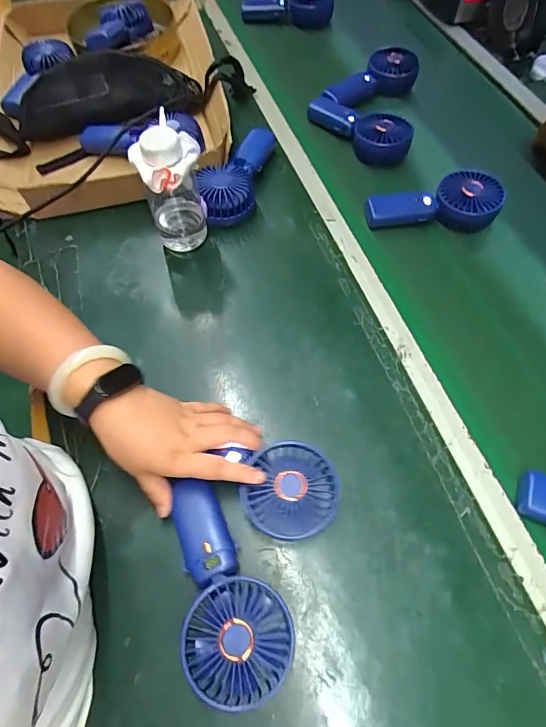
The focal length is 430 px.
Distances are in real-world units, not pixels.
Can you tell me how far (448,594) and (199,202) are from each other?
20.10 inches

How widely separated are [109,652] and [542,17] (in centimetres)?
115.6

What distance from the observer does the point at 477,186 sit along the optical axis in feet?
1.894

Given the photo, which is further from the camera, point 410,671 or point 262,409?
point 262,409

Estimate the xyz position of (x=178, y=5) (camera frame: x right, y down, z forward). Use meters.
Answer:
(-0.171, -0.649, 0.775)

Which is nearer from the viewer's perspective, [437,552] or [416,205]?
[437,552]

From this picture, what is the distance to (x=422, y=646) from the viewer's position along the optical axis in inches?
14.30

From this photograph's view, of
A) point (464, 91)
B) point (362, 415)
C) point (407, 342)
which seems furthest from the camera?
point (464, 91)

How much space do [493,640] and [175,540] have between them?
291 millimetres

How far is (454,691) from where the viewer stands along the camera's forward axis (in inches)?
13.72

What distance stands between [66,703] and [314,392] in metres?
0.333

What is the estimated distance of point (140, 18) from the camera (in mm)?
695

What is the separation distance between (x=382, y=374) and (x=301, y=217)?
0.254m

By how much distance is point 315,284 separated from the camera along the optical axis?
21.34 inches

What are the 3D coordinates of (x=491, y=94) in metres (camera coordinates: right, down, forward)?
(0.367, -0.454, 0.719)

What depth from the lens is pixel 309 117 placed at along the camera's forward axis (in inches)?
27.45

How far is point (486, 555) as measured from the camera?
0.394m

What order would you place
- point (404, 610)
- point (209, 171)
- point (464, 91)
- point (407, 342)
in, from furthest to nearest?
point (464, 91), point (209, 171), point (407, 342), point (404, 610)

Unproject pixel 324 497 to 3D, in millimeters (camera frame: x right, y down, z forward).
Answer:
(47, 121, 385)

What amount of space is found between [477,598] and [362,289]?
13.90 inches

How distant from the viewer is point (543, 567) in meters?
0.395

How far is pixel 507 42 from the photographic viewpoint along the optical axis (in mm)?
764

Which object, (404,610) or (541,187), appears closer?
(404,610)
